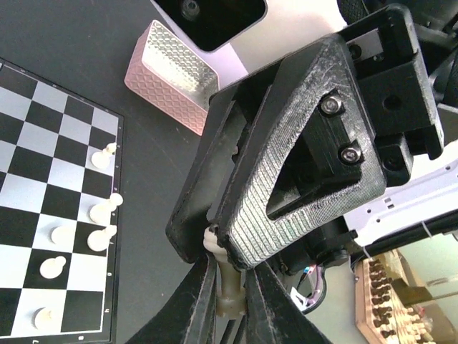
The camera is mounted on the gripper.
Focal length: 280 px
Robot self-check: advance 500mm in gripper direction; still short of the white pawn seen at [101, 158]?
Answer: no
Would you say the small black-and-white chequered board seen at [53, 129] is left or right of the gripper?
Answer: left
Which direction, left or right, aligns the end effector with the white pawn seen at [101, 158]?
Answer: left
Along the tool's pointing axis, how far past the tip is the small black-and-white chequered board seen at [53, 129]? (in millimeters) Leave out the unit.
Answer: 213
